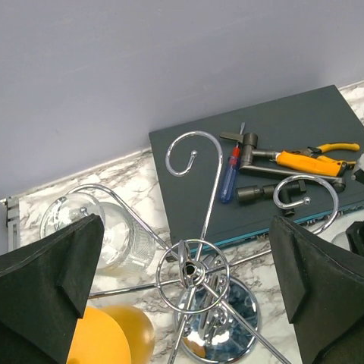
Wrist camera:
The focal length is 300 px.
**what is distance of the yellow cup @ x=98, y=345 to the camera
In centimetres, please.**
approx. 19.6 cm

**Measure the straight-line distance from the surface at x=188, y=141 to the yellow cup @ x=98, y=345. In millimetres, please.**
approx. 491 mm

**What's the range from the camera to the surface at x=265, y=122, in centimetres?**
approx. 63.6 cm

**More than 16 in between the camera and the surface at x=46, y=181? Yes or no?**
yes

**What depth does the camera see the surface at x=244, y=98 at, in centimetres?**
approx. 66.8 cm

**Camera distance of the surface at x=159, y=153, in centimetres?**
approx. 63.7 cm

